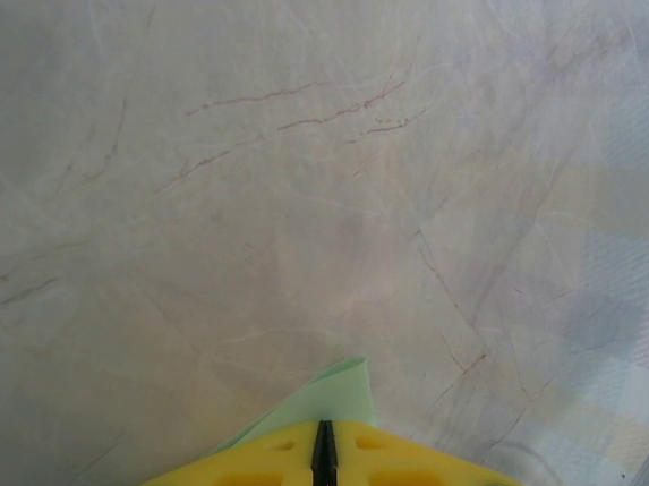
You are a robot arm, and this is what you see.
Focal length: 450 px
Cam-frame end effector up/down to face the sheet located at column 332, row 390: up
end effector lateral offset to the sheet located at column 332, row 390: right by 0.2 centimeters
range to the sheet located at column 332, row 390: 9.2 centimeters
